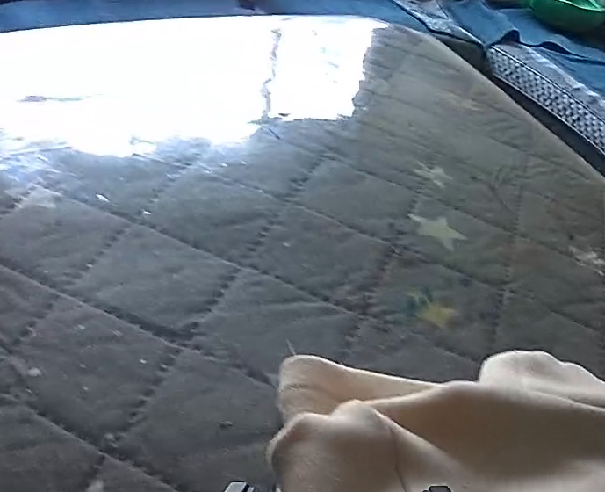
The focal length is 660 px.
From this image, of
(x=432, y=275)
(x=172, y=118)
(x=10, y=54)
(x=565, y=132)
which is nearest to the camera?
(x=432, y=275)

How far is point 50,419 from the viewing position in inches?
7.52

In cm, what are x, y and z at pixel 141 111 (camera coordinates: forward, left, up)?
(35.2, 9.0, 7.7)

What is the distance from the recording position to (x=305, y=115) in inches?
14.90

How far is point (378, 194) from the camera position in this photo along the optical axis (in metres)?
0.326

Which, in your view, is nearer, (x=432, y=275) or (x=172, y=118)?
(x=432, y=275)

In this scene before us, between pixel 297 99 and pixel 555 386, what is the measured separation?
0.250 m

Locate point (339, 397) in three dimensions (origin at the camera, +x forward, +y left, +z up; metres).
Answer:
(0.207, -0.012, -0.049)

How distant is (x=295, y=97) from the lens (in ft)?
1.300

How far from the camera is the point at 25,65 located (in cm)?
38.3

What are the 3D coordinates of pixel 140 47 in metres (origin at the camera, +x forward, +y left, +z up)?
(0.423, 0.111, 0.139)

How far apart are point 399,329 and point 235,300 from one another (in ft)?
0.214

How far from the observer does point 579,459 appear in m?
0.185

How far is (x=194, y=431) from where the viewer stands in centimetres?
19.8

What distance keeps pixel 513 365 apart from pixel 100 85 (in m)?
0.284

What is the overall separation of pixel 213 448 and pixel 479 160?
0.255 metres

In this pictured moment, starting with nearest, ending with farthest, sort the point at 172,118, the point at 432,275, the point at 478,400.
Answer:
the point at 478,400 → the point at 432,275 → the point at 172,118

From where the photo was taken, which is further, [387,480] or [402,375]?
[402,375]

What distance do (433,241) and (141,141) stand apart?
0.510 feet

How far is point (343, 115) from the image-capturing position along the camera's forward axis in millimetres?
388

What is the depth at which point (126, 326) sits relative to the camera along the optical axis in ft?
0.745

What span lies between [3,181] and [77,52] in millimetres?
155

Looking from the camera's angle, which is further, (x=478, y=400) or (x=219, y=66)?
(x=219, y=66)
